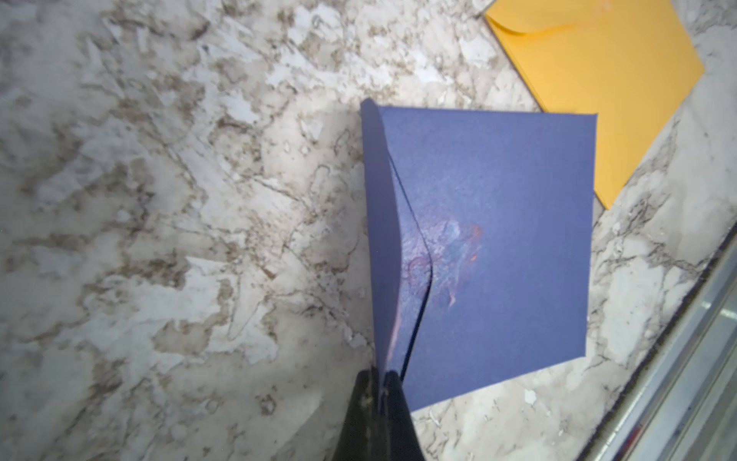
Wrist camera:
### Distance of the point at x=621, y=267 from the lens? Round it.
5 inches

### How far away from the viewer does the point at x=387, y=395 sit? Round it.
3 inches

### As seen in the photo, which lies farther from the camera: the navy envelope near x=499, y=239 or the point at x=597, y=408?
the point at x=597, y=408

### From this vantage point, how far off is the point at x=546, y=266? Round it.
4 inches

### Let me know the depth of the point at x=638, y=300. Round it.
6 inches

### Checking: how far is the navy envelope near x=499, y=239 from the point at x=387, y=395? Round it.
3 inches

